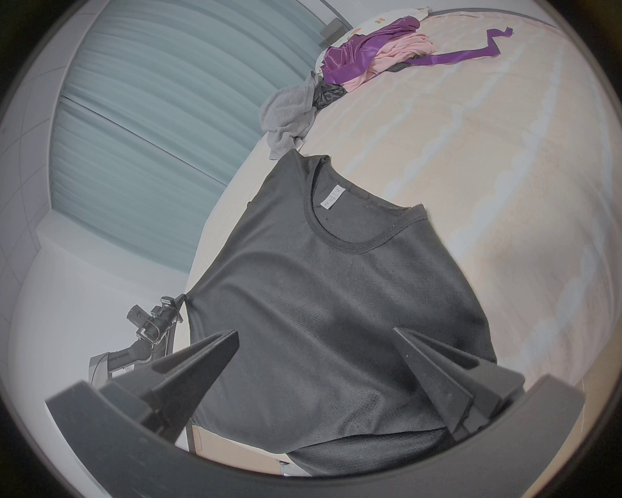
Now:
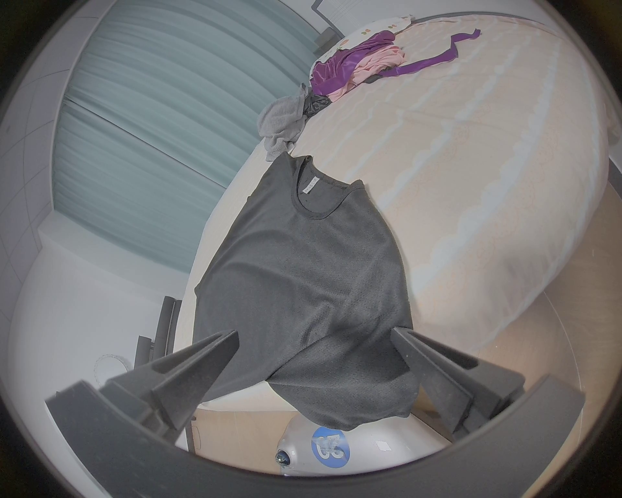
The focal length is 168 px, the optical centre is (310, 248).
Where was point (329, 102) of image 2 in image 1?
[344, 92]
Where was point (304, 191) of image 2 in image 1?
[323, 204]
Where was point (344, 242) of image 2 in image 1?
[399, 305]
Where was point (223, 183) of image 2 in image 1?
[224, 181]
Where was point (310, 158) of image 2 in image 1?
[327, 158]
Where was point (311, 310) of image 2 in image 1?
[344, 395]
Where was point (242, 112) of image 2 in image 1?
[244, 106]
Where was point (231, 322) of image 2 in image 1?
[231, 363]
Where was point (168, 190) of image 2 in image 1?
[167, 188]
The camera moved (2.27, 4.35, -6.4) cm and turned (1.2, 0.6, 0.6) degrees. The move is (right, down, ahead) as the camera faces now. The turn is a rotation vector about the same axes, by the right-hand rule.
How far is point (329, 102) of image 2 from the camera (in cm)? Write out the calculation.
Match in image 1: (344, 92)
Lens distortion: too large to triangulate
Depth by eye: about 39.1 cm
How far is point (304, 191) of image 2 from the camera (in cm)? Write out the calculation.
Match in image 1: (323, 204)
Lens distortion: small
Corrected for the turn = (323, 204) rotated by (-1.2, -0.6, -0.6) degrees = (321, 208)
Shift in x = 321 - 304 = 17 px
Pixels from centre = 321 - 310 = 11 px
Depth = (focal length * move right - pixels from centre * move ahead) / shift = (168 * 2.27 - 11 * (-6.4)) / 17 = (381.36 - (-70.4)) / 17 = 451.76 / 17 = 26.6 cm
